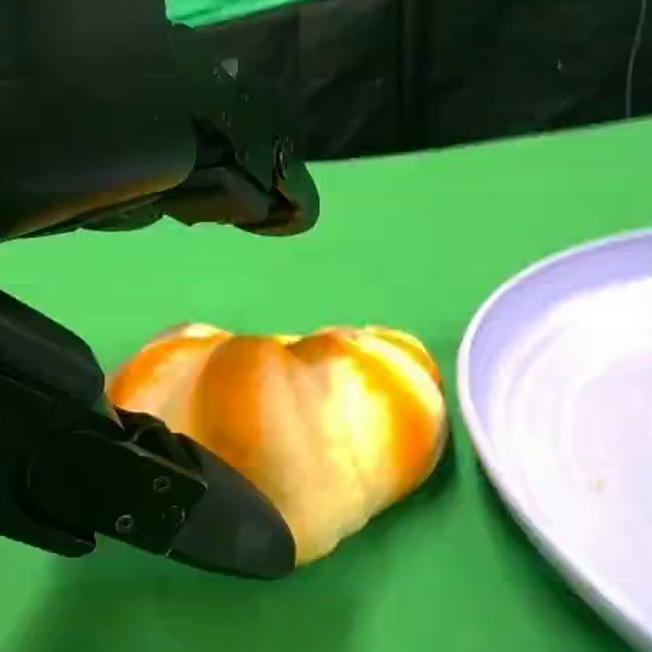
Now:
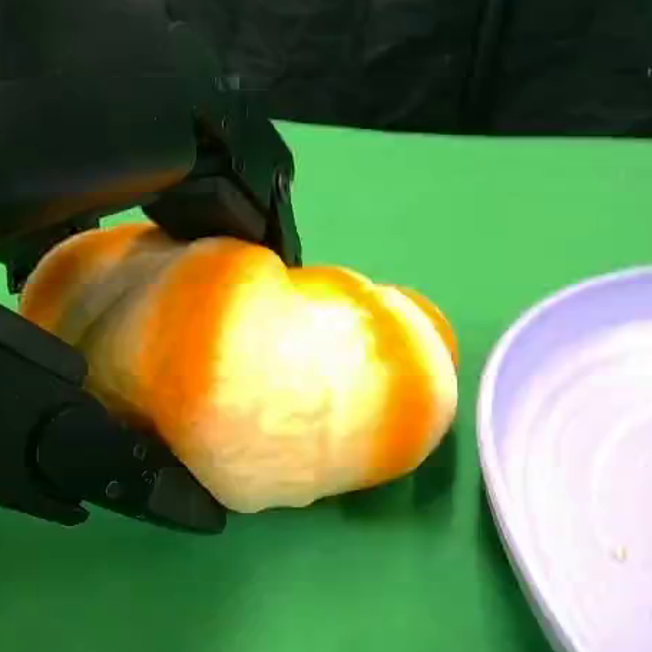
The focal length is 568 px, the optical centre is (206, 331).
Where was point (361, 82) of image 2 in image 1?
[304, 116]
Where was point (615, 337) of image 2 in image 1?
[562, 310]
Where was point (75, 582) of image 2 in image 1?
[151, 597]
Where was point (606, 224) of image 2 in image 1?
[543, 213]
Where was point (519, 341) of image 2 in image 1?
[482, 328]
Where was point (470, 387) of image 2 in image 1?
[452, 374]
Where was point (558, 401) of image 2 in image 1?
[525, 372]
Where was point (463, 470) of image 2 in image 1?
[458, 444]
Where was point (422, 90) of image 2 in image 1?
[360, 115]
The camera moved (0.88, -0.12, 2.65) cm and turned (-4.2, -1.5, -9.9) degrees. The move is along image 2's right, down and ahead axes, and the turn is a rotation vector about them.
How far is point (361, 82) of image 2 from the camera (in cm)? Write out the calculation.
Match in image 1: (304, 116)
Lens distortion: small
With the camera's turn undone = (304, 116) rotated by (4.2, 1.5, 9.9) degrees = (363, 88)
Parallax in y = 88 − 82 = 6 px, too small to triangulate
Depth by eye ≈ 73.3 cm
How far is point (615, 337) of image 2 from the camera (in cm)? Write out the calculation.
Match in image 1: (562, 310)
Lens distortion: too large to triangulate
Depth by eye ≈ 17.0 cm
